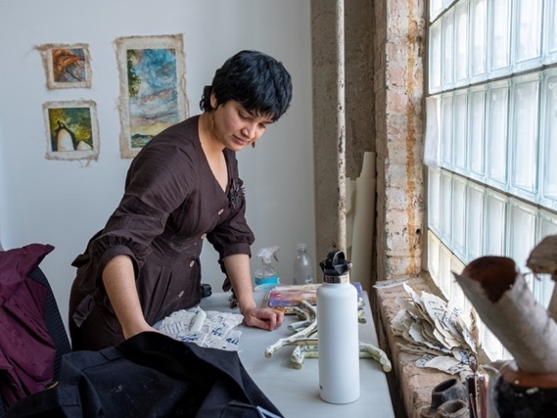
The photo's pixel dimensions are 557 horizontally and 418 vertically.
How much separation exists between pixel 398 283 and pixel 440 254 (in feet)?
0.68

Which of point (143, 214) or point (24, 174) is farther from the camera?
point (24, 174)

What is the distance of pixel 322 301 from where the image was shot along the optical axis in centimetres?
107

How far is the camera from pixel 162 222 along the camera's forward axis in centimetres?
145

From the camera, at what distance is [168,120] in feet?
9.46

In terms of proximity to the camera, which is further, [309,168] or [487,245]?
[309,168]

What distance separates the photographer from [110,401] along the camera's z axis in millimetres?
926

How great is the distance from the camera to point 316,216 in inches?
111

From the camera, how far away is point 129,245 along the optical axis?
138 centimetres

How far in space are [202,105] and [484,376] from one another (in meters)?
1.19

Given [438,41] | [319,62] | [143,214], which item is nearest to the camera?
[143,214]

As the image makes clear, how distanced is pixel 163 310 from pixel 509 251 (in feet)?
3.27

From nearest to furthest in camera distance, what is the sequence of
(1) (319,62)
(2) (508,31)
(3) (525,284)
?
(3) (525,284) → (2) (508,31) → (1) (319,62)

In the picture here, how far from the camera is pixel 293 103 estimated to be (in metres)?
2.82

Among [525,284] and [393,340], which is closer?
[525,284]

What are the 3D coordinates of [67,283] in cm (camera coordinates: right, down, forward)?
(-116, 41, 310)

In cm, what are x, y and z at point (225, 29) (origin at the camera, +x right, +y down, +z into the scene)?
(-26, -89, 281)

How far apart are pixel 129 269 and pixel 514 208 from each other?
0.88 metres

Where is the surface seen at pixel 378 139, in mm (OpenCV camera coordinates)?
(393, -274, 2219)

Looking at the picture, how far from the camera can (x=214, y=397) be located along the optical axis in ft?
2.98

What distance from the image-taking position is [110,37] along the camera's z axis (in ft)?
9.35

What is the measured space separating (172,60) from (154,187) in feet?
5.20

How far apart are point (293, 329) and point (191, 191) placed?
0.47 meters
